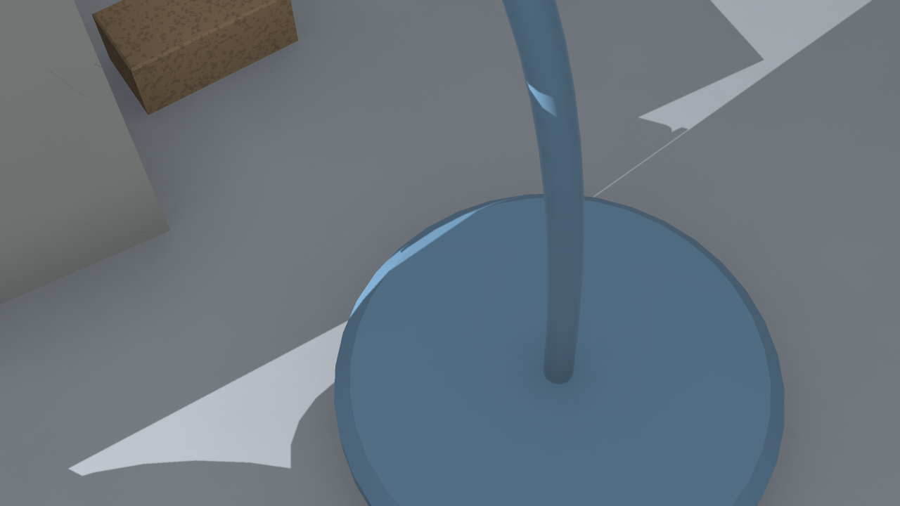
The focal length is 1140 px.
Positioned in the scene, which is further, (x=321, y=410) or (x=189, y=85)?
(x=189, y=85)

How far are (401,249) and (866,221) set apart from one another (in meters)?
0.152

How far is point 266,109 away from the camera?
40.1 cm

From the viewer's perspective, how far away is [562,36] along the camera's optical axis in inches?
7.90

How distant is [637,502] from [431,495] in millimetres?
55

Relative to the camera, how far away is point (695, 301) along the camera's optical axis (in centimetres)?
33.7

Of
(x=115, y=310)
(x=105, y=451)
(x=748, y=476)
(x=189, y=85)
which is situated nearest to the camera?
(x=748, y=476)

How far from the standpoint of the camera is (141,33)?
388 millimetres

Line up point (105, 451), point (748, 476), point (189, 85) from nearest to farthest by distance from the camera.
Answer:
point (748, 476) < point (105, 451) < point (189, 85)

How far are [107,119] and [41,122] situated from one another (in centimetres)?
1.9

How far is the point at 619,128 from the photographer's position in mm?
394

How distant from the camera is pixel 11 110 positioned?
0.992 ft

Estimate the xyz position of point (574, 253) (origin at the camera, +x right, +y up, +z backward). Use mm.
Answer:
(29, 0, -263)

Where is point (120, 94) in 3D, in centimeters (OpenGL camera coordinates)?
(-11.7, 5.6, -40.6)

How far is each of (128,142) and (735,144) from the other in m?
0.199

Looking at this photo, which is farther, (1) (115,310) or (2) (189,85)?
(2) (189,85)

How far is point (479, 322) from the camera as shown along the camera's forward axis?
13.18 inches

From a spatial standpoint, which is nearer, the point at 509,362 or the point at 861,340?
the point at 509,362

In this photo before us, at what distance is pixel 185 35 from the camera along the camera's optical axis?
38.7 cm

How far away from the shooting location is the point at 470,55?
0.412 meters

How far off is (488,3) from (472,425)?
6.98 inches

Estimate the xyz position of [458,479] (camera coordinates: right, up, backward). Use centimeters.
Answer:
(0.2, -6.1, -31.0)

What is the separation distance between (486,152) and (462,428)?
11.0cm
